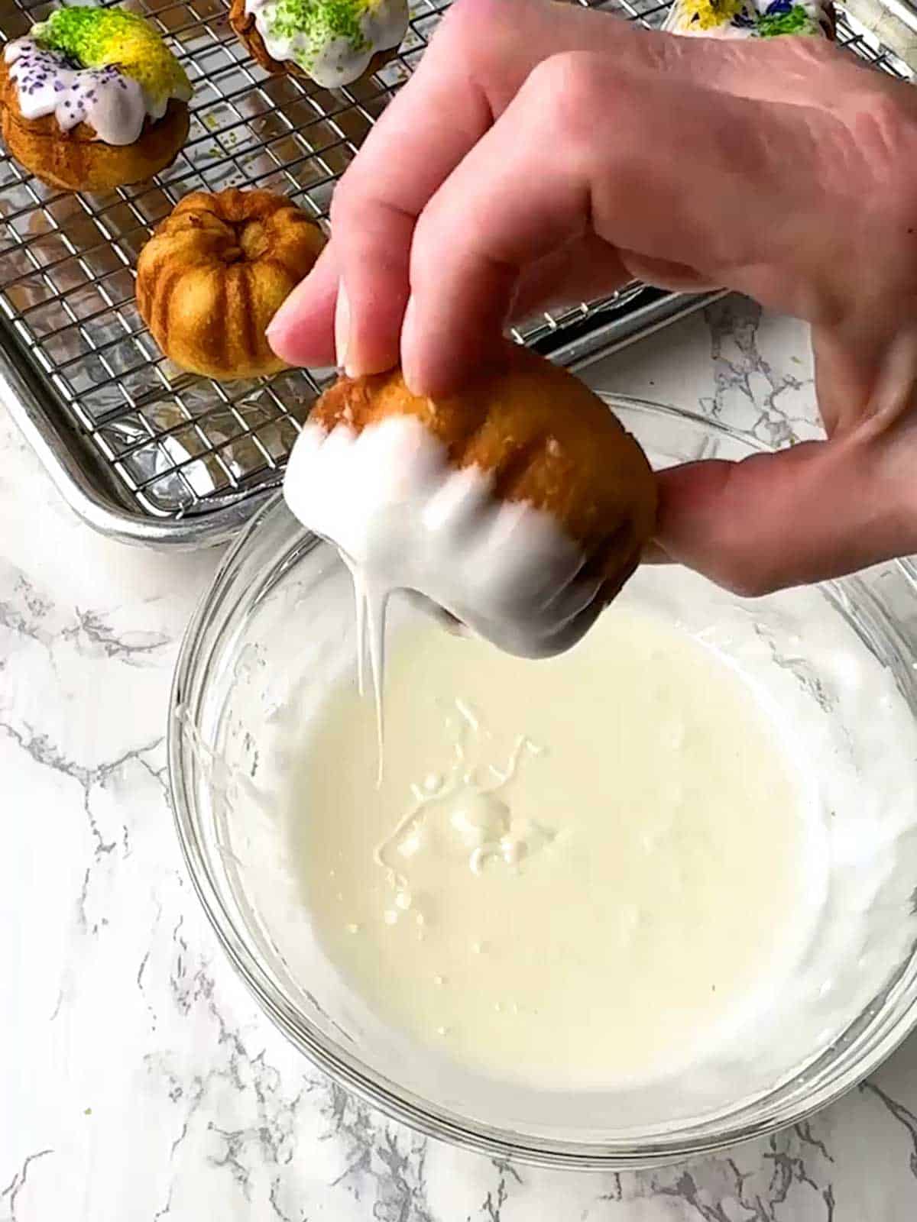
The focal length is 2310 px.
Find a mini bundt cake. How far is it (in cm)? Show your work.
Location: (478, 499)
Edges: (295, 451), (647, 539)
Span in the image = sqrt((647 - 295)^2 + (539 - 451)^2) = 363 px
Physical span: about 5.8 cm
Distance from the camera = focal length * physical span / span in the image = 2310 * 5.8 / 363 = 36.9 cm
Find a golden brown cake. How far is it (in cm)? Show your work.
Location: (529, 450)
Edges: (341, 379), (654, 513)
Span in the image = sqrt((654 - 341)^2 + (513 - 379)^2) = 340 px
Physical span: about 5.4 cm
Distance from the camera = focal length * physical span / span in the image = 2310 * 5.4 / 340 = 36.7 cm
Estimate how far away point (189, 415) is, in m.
0.523
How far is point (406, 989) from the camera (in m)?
0.445
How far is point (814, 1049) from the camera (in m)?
0.437
